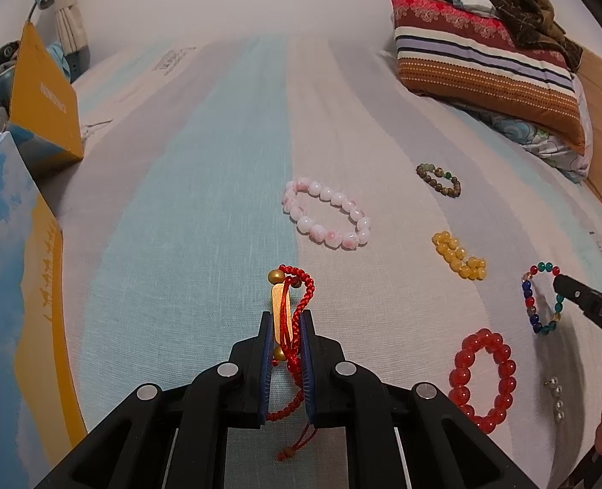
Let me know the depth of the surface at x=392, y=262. Approximately 188 mm
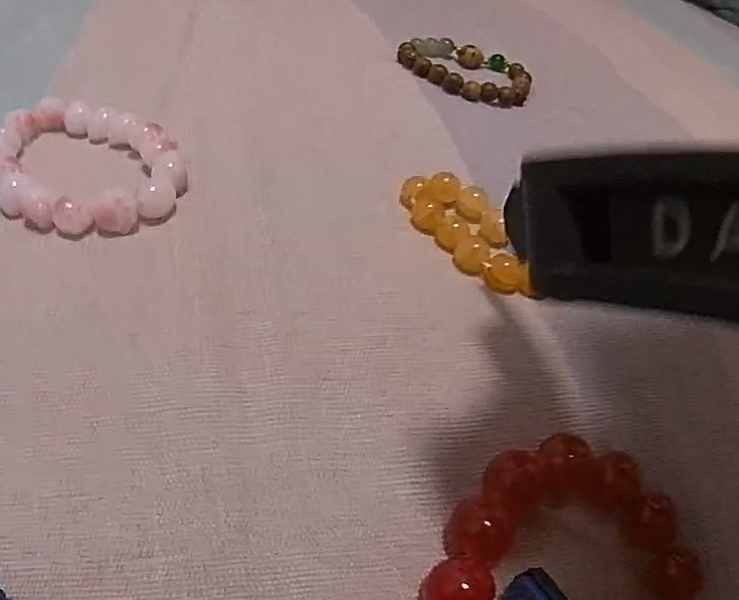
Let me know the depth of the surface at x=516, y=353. Approximately 154 mm
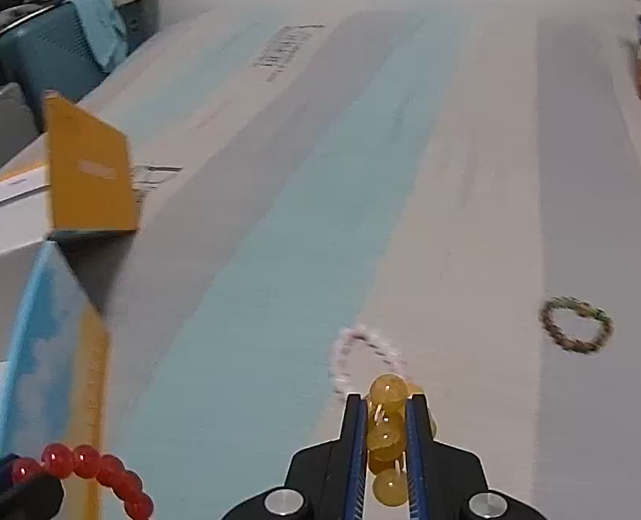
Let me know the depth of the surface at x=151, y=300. Approximately 447 mm
